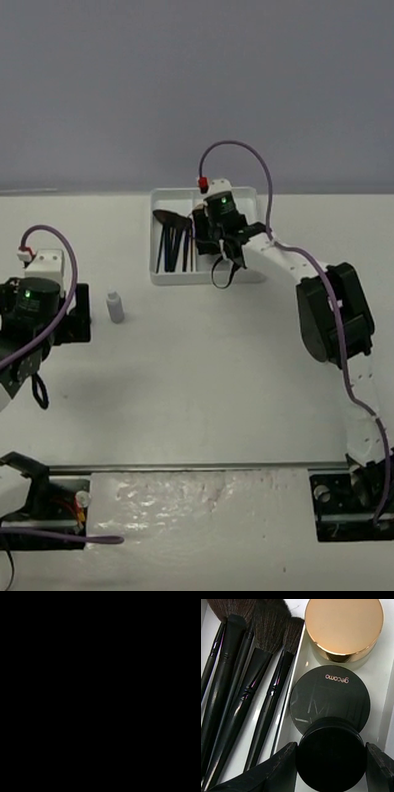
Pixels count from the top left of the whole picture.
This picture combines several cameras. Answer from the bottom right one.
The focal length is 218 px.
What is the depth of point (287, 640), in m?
0.181
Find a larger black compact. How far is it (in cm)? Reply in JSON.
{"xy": [330, 698], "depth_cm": 16.2}
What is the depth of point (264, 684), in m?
0.193
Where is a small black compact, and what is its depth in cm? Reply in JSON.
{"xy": [330, 770], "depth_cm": 13.9}
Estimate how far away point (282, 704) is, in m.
0.192
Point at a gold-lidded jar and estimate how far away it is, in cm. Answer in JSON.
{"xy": [344, 621], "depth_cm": 15.3}
